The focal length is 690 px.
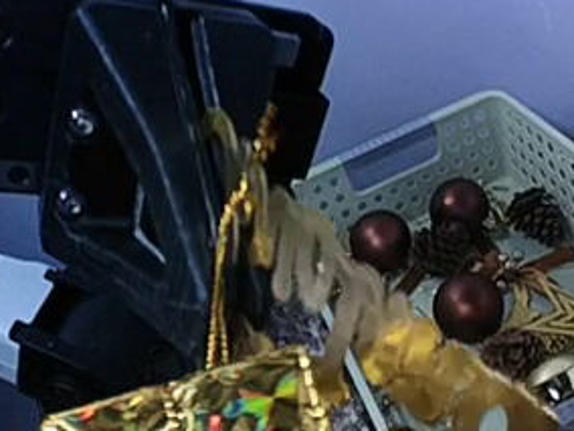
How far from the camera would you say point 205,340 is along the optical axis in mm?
111

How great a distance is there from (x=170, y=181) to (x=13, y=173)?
0.245ft

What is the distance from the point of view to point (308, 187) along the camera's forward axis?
1.765ft

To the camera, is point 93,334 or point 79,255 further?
point 93,334

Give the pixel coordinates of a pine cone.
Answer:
[534,217]

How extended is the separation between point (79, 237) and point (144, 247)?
0.061ft

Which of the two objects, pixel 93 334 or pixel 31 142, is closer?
pixel 31 142

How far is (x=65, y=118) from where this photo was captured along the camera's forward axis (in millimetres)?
152

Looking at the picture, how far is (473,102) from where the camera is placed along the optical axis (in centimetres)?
54.0

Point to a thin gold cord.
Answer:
(237, 217)

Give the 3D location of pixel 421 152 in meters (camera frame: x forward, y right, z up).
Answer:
(0.550, 0.108, 0.050)

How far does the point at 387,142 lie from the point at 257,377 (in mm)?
477

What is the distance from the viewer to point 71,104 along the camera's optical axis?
0.150 m

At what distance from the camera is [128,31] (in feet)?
0.460

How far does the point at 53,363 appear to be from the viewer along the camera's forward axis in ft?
1.193

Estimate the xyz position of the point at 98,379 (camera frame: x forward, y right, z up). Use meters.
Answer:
(0.362, -0.102, -0.090)

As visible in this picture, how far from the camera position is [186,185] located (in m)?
0.121

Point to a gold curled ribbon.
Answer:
(459,395)

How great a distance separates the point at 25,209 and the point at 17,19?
1.557 feet

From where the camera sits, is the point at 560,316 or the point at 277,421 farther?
the point at 560,316
